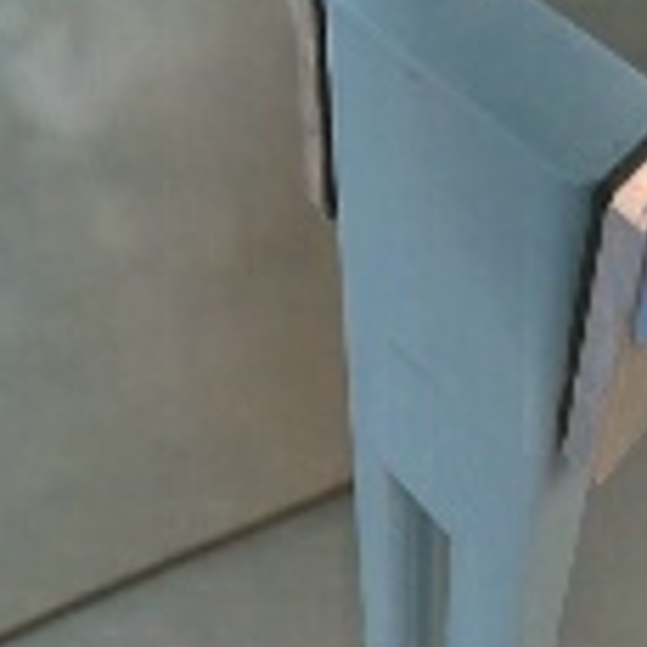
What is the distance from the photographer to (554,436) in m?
0.13

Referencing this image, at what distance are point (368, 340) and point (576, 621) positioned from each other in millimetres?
222

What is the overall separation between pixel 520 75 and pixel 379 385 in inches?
2.37

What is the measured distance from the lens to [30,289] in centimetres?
34.7

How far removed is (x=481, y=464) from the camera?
0.481 ft

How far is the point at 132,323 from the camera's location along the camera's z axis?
0.35 m

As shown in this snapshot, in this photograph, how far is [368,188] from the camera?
5.54 inches

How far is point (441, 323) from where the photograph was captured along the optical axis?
0.14 m

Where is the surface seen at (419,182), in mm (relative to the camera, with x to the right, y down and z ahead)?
(14, -15, 130)

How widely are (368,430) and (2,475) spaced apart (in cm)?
21.7

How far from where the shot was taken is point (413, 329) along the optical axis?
14.7 centimetres

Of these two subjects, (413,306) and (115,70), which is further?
(115,70)

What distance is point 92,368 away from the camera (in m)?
0.35

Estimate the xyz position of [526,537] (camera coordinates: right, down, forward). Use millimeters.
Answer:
(35, 27, 146)

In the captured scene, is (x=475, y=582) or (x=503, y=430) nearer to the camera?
(x=503, y=430)

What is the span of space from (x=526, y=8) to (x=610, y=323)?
0.117 feet

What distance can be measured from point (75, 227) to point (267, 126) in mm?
79

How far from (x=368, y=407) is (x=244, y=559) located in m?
0.21

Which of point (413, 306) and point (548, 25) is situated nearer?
point (548, 25)

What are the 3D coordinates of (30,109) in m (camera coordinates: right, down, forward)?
(-0.106, -0.058, 0.344)

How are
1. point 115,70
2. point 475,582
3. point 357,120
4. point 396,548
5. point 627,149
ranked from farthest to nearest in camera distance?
point 115,70, point 396,548, point 475,582, point 357,120, point 627,149

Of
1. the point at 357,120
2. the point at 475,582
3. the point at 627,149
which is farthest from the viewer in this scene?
the point at 475,582

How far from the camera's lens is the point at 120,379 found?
13.99 inches
